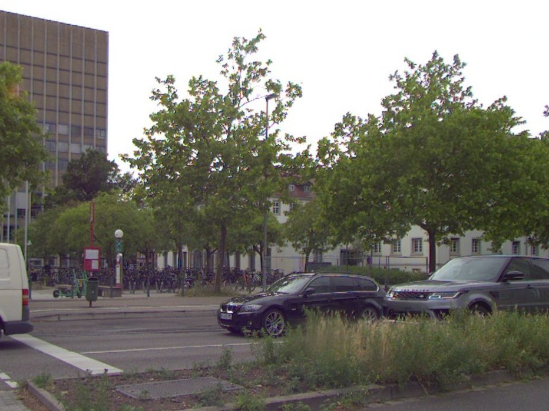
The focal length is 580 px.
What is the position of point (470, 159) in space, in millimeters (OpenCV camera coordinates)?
(9478, -2088, 31356)

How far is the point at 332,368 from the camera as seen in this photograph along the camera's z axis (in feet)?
20.8

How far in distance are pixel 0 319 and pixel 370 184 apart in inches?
1012

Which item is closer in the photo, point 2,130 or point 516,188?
point 2,130

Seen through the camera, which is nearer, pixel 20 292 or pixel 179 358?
pixel 179 358

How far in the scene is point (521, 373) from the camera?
831 centimetres

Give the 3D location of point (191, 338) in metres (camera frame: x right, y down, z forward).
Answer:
(-1.73, 2.69, 11.93)

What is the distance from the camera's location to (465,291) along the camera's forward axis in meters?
12.1

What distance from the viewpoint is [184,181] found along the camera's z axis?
2340 cm

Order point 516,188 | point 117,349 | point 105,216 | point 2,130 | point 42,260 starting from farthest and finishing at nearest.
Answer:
1. point 105,216
2. point 516,188
3. point 2,130
4. point 42,260
5. point 117,349

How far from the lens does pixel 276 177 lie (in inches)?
941

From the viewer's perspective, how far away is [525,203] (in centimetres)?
3094

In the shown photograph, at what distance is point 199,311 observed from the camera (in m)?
18.0

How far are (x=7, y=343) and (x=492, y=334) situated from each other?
777cm

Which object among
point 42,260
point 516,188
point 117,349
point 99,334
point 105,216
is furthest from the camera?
point 105,216

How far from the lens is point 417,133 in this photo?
3120 centimetres

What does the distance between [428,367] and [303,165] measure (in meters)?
18.3

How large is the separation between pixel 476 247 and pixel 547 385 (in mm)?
54048

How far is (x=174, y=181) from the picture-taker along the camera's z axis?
23.4 metres

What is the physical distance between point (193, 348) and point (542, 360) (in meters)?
5.28

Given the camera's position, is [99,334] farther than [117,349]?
Yes

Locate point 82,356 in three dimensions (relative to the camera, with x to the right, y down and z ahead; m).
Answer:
(-3.10, 2.35, 8.94)

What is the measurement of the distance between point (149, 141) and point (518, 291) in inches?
674
